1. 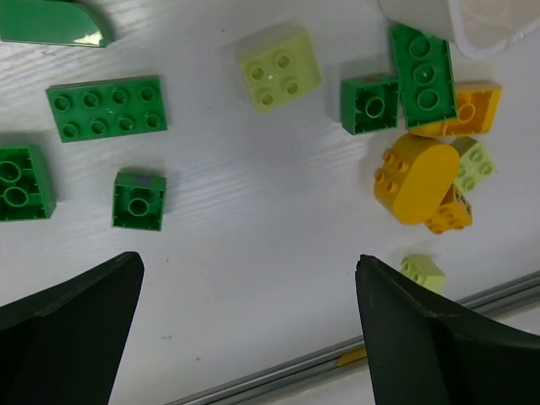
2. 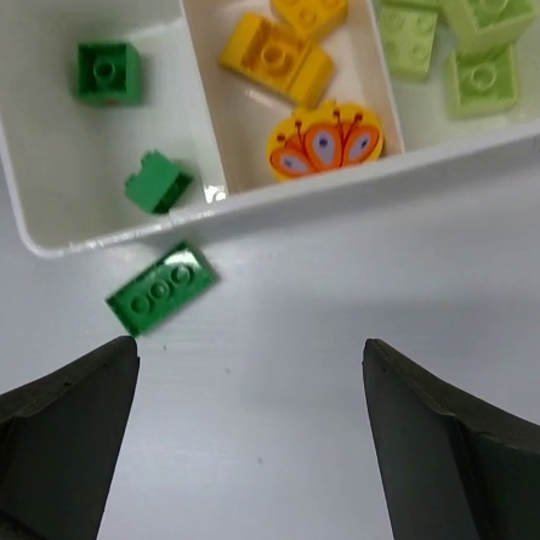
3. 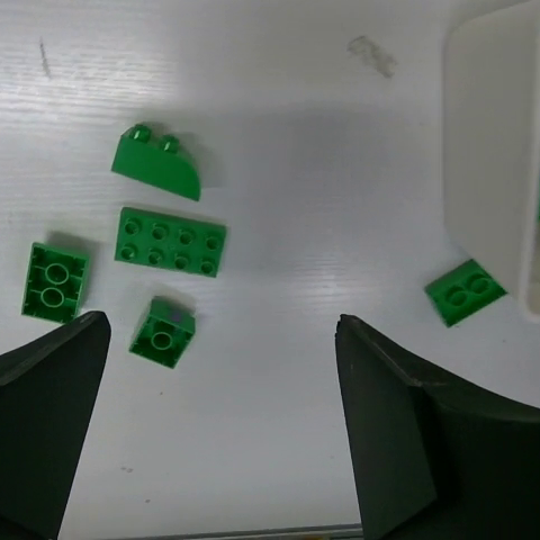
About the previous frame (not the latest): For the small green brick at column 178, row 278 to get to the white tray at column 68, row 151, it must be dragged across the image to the left.
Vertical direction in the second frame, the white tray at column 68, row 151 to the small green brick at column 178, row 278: down.
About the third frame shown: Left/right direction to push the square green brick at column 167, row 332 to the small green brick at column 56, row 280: left.
